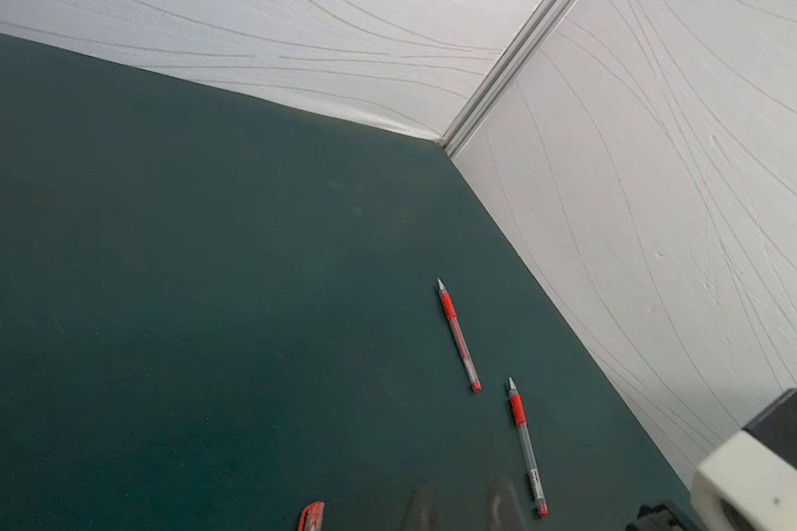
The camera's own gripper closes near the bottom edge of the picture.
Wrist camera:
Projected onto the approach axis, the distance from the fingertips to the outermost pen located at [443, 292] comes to 398 mm.
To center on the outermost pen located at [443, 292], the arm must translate left.
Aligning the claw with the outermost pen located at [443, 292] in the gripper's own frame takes 11 mm left and 194 mm down.
